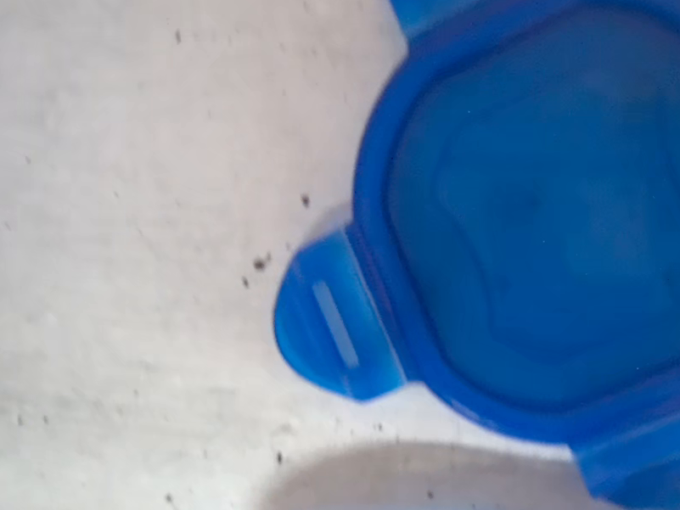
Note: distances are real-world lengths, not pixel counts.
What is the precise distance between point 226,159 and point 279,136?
13 millimetres

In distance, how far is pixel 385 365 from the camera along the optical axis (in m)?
0.125

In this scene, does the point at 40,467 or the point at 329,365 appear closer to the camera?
the point at 329,365

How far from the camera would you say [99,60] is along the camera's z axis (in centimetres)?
13.9

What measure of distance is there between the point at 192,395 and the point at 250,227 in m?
0.041

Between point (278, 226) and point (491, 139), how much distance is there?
2.02 inches

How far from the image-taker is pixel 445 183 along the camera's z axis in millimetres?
118

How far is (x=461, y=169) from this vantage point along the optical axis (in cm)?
11.6

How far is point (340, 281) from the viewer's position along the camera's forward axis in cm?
12.5

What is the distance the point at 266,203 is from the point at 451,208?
0.140 feet

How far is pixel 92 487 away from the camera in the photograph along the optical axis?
155 mm

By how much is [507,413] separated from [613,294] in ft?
0.108

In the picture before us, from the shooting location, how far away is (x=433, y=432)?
0.431 feet

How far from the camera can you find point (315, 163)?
130 millimetres

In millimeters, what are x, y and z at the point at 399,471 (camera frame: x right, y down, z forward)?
(15, 49, 135)

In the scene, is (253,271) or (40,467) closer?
(253,271)

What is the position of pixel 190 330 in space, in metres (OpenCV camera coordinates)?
(-0.034, 0.017, 0.143)

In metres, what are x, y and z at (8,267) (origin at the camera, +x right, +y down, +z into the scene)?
(-0.077, 0.003, 0.152)

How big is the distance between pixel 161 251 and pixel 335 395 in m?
0.051

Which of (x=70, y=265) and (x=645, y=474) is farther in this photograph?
(x=70, y=265)

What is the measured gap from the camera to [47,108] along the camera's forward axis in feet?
0.473
